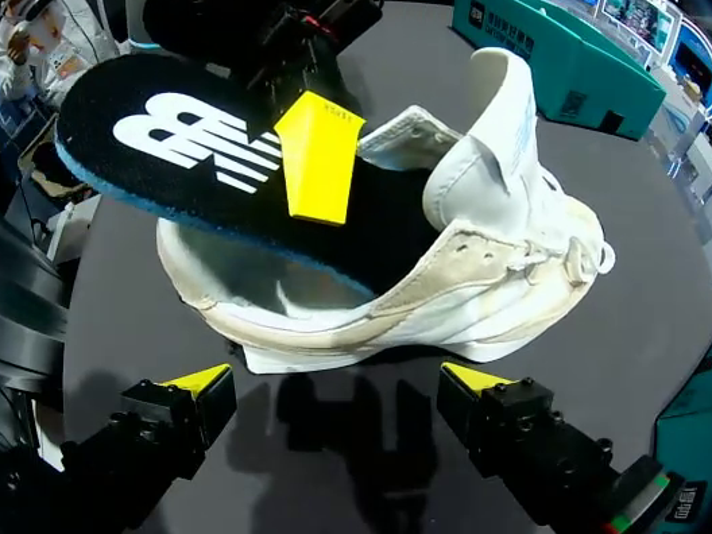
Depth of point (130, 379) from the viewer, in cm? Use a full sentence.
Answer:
In camera coordinates, point (130, 379) has a depth of 17.0 centimeters.
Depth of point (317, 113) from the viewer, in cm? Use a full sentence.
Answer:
In camera coordinates, point (317, 113) has a depth of 7.8 centimeters.
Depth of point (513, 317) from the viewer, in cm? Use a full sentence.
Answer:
In camera coordinates, point (513, 317) has a depth of 14.0 centimeters.
